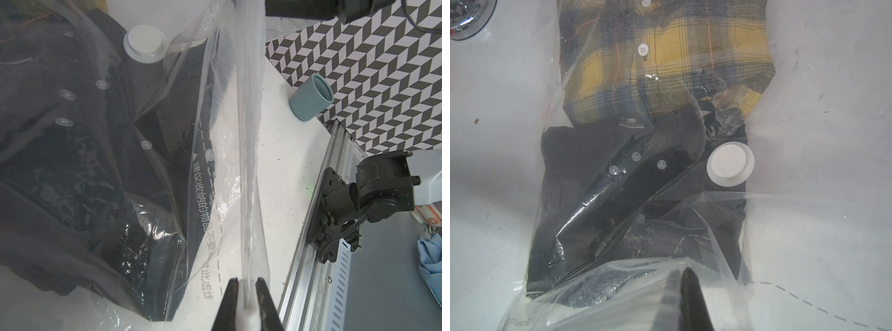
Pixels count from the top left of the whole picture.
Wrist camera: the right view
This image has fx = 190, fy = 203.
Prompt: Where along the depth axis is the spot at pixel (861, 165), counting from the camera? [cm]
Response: From the lens, the spot at pixel (861, 165) is about 23.7 cm away.

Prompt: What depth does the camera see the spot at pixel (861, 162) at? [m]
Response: The depth of the spot at pixel (861, 162) is 0.237 m.

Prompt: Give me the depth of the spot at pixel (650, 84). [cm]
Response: The depth of the spot at pixel (650, 84) is 21.7 cm.

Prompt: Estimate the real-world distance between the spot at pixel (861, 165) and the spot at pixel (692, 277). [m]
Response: Between the spot at pixel (861, 165) and the spot at pixel (692, 277), the distance is 0.270 m.

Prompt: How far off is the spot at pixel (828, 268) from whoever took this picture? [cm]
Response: From where the picture was taken, the spot at pixel (828, 268) is about 22.2 cm away.

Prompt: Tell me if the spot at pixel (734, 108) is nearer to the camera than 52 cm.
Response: Yes.

